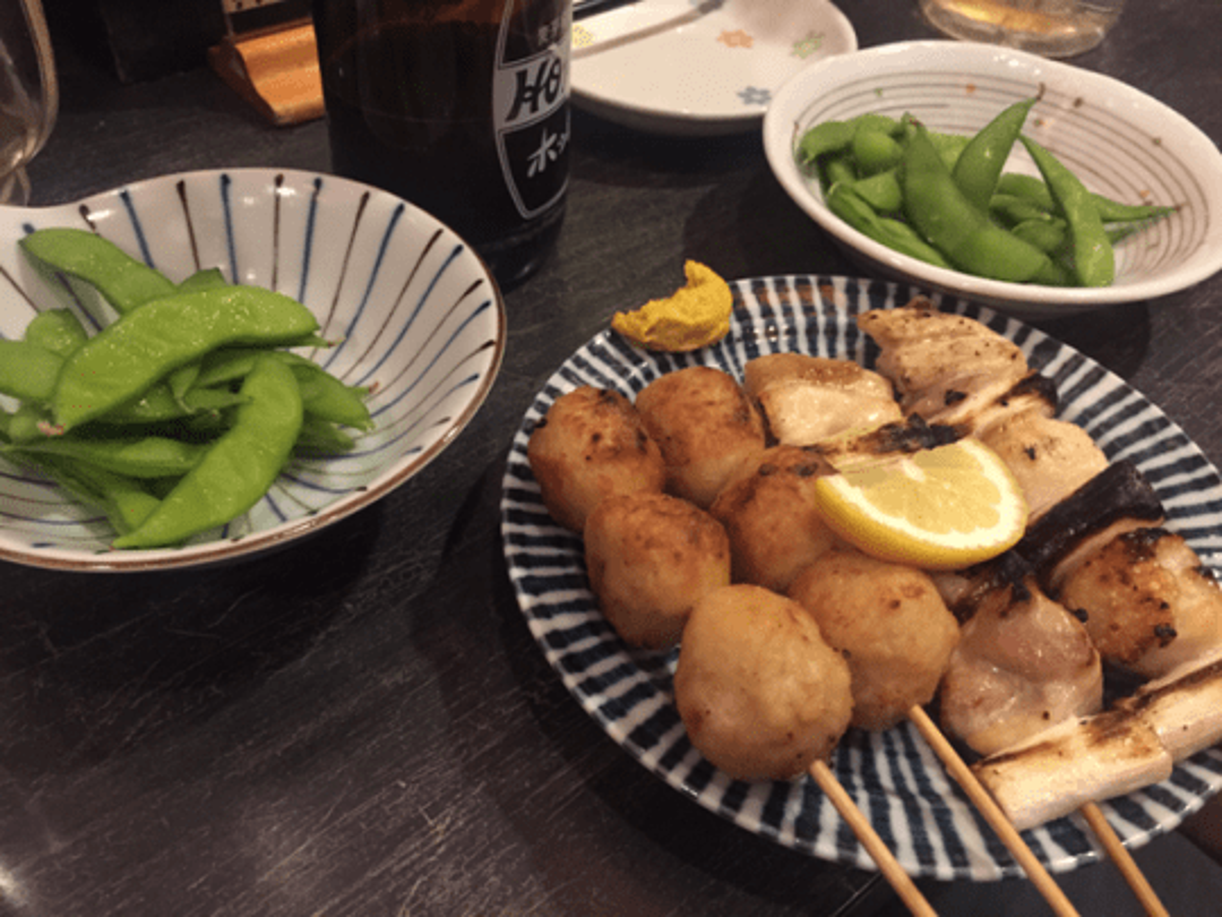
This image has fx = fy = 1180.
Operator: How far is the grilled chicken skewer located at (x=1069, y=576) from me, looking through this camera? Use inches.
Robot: Close to 10.5in.
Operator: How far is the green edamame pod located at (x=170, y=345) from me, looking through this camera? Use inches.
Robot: Close to 10.1in.
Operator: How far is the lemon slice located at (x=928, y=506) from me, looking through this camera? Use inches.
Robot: Close to 9.9in.
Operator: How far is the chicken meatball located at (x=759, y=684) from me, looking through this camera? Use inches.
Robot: Close to 8.8in.
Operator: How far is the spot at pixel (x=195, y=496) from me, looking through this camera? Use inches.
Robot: Close to 9.4in.
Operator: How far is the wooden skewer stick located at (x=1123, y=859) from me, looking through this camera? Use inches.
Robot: Close to 8.6in.
